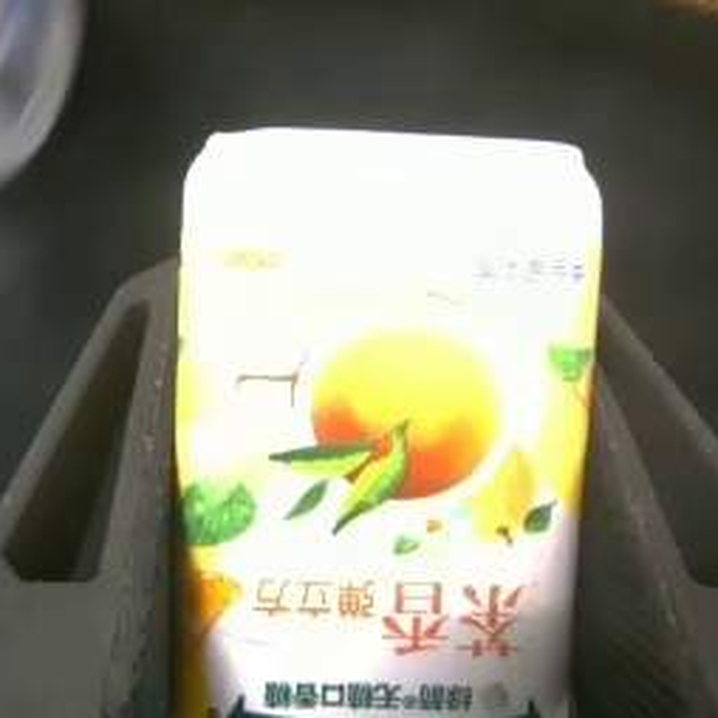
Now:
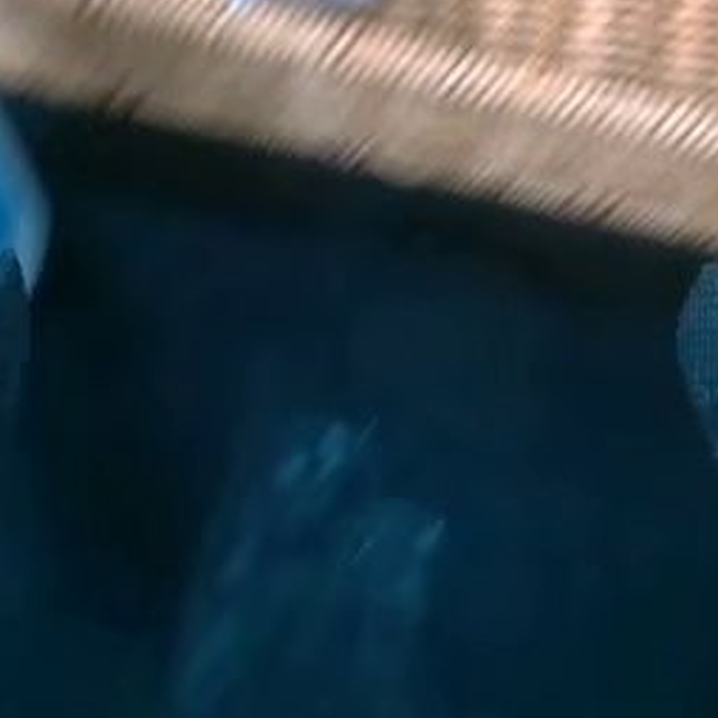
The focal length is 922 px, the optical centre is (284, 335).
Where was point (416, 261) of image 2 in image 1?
[537, 62]
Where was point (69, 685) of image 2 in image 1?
hidden
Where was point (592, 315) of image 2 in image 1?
out of view
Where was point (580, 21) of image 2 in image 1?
out of view
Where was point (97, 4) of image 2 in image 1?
out of view
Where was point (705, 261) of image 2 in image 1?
out of view
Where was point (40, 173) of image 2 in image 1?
out of view
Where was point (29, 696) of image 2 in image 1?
hidden
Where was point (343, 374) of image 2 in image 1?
hidden
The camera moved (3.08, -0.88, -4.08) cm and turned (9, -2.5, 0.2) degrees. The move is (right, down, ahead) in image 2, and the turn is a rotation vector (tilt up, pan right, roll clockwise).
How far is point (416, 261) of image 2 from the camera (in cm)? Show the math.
Match in image 1: (537, 62)
Lens distortion: small
Corrected for the turn = (537, 62) rotated by (-9, 2.5, -0.2) degrees = (571, 210)
Parallax in x = 571 - 416 = 155 px
Pixels from centre = 571 - 284 = 287 px
Depth = (focal length * move right - pixels from centre * move ahead) / parallax = (922 * 3.08 - 287 * (-4.08)) / 155 = (2839.76 - (-1170.96)) / 155 = 4010.72 / 155 = 25.9 cm
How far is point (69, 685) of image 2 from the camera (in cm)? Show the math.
Match in image 1: hidden, so can't triangulate
Depth: about 24.1 cm
